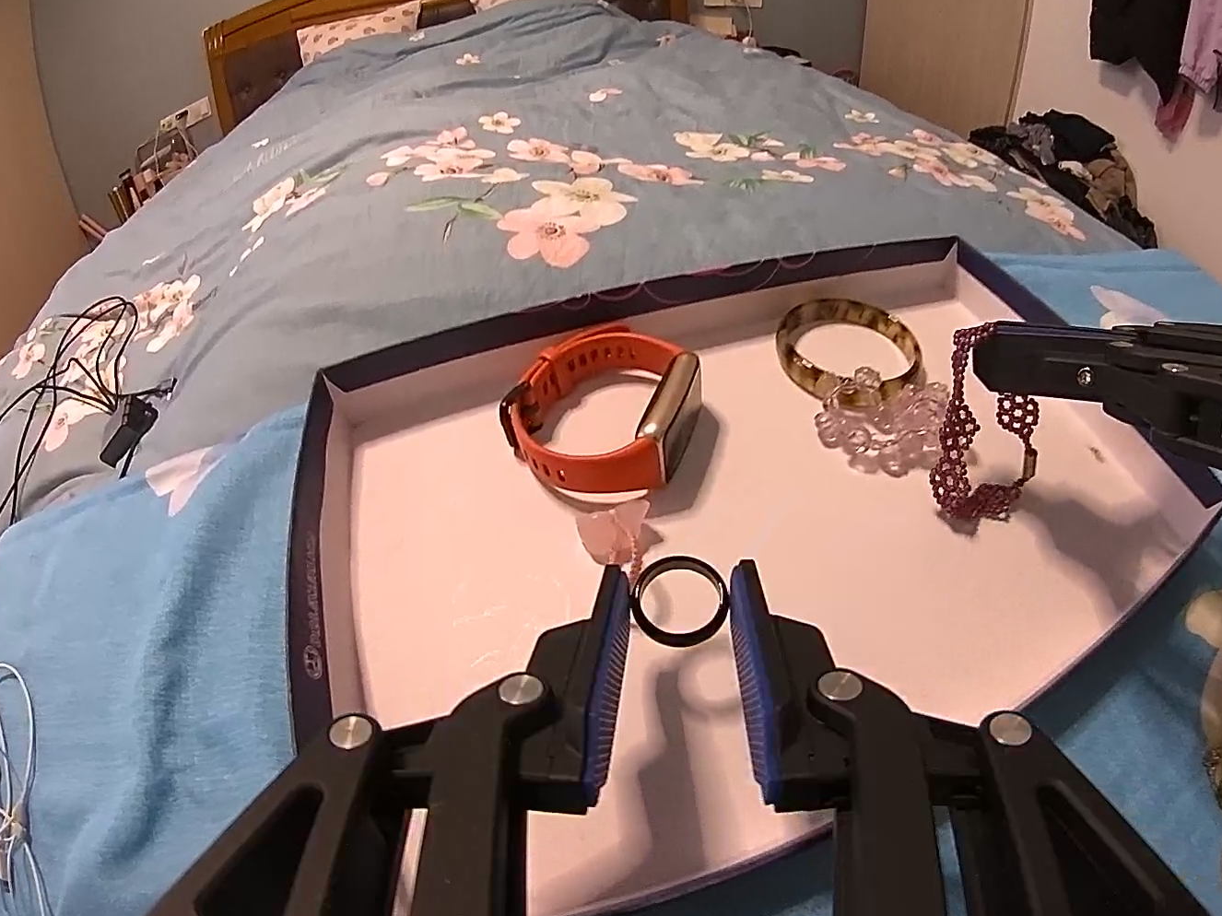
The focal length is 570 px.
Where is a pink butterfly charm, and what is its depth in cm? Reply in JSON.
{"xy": [611, 534], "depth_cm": 16.0}
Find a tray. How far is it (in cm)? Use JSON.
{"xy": [431, 555], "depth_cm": 16.4}
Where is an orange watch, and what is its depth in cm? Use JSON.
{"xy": [647, 463], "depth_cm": 16.8}
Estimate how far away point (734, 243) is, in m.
0.431
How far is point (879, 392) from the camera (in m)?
0.201
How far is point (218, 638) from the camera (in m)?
0.133
